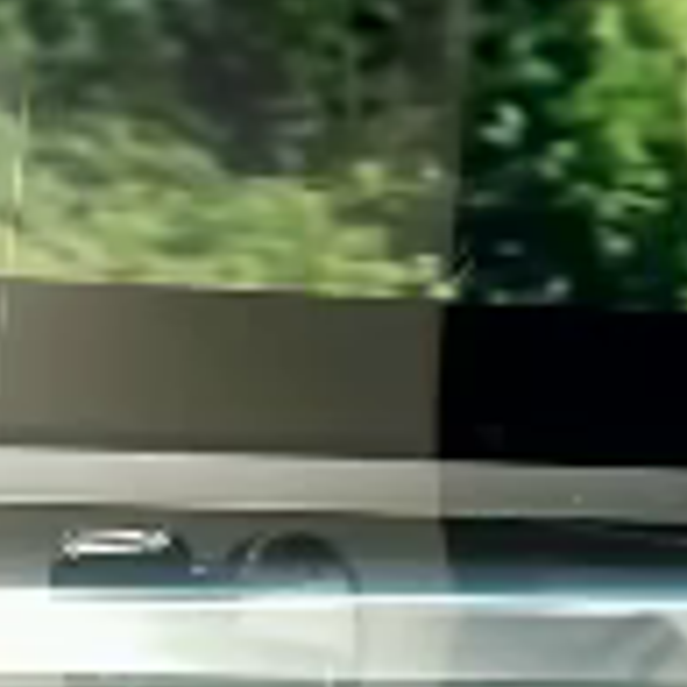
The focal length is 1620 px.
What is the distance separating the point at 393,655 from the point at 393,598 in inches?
0.81

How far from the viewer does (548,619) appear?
16.96 inches

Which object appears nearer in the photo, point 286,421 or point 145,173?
point 145,173

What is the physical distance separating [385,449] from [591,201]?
0.12 metres

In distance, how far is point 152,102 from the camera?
0.849 feet

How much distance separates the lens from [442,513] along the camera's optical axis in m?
0.41

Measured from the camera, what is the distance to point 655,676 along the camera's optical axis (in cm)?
44.3

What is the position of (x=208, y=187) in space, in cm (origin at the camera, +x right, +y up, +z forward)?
(-2.2, 2.5, 27.6)

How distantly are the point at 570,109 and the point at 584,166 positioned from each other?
13 mm

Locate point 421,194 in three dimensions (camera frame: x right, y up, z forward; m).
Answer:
(0.013, 0.024, 0.279)

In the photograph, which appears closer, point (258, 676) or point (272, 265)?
point (272, 265)

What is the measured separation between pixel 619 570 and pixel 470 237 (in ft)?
0.54

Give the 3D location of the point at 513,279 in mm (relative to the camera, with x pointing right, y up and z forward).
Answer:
(31, 11, 303)

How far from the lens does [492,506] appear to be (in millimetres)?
405

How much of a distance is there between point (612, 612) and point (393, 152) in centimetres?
20.2

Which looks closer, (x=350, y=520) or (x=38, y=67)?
(x=38, y=67)

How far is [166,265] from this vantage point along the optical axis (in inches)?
11.91

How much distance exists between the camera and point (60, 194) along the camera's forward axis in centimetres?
27.5

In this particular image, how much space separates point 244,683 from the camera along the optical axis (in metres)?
0.43

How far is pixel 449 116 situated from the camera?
0.26 m

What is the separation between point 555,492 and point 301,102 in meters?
0.17
